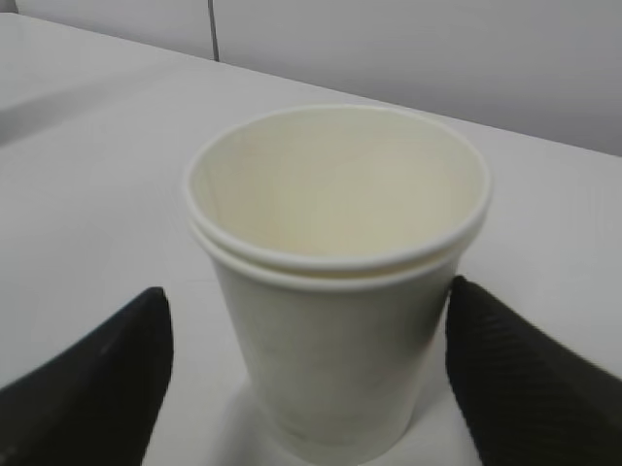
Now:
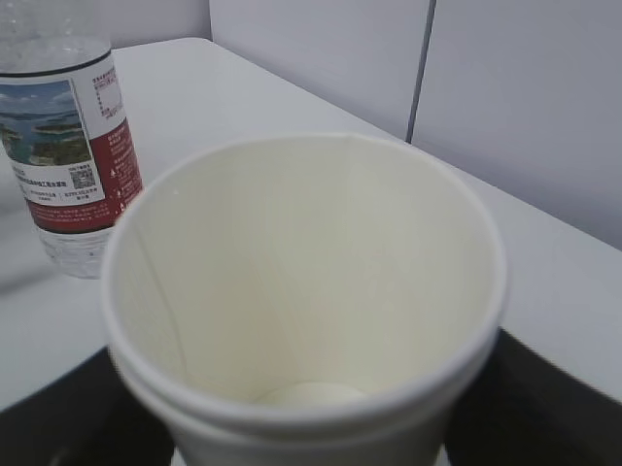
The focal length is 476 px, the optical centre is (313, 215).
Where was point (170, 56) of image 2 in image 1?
out of view
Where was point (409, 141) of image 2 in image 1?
[218, 59]
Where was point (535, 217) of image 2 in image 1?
[319, 92]
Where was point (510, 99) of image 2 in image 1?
out of view
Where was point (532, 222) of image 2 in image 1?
[316, 95]
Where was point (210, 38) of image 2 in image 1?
[15, 10]
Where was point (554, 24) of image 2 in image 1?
out of view
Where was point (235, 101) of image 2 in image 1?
[43, 53]
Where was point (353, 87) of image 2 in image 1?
[160, 23]
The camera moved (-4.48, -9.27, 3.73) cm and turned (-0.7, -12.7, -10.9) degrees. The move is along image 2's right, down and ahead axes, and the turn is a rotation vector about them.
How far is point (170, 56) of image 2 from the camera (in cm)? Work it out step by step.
Match in image 1: out of view, so can't triangulate
Depth by eye ≈ 63.1 cm
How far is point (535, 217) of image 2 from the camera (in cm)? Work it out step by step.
Match in image 1: (319, 92)
Lens distortion: small
With the camera's turn undone = (319, 92) rotated by (0.7, 12.7, 10.9) degrees = (451, 95)
Shift in y = 95 - 217 = -122 px
Pixels from centre = 95 - 215 = -120 px
Depth = (focal length × move down - pixels from centre × move ahead) / shift = (476 × (-9.27) - (-120) × 3.73) / (-122) = (-4412.52 - (-447.6)) / (-122) = -3964.92 / (-122) = 32.5 cm
